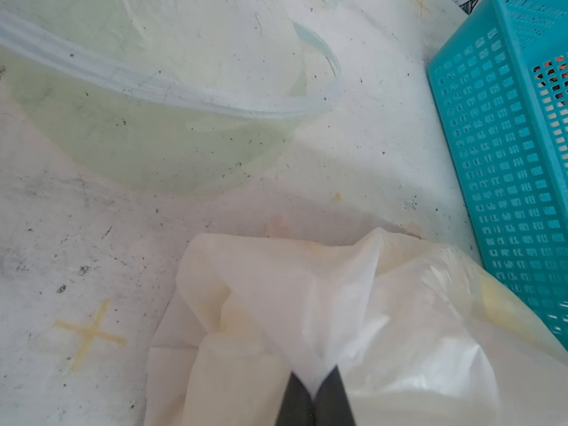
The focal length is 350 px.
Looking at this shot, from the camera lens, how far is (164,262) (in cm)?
21.3

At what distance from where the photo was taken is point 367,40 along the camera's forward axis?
12.99 inches

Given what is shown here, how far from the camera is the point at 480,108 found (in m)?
0.310

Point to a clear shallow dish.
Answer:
(130, 50)

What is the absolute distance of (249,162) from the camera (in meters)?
0.248

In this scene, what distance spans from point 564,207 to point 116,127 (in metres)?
0.321

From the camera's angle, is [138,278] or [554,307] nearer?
[138,278]

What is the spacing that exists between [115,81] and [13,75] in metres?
0.046

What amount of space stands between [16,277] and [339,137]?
0.221 m

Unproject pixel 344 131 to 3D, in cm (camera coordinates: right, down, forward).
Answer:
(5.2, -6.6, 29.5)

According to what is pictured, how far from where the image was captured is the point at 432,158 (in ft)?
1.143

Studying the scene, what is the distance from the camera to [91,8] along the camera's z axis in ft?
0.696

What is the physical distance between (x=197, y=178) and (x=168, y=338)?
0.284 ft

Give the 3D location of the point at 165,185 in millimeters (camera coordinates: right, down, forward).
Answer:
(-69, -17, 219)

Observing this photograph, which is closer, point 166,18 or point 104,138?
point 104,138

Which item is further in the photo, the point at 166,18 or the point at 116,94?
the point at 166,18

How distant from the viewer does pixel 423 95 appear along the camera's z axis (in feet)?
1.175

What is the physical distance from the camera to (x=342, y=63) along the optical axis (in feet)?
1.009
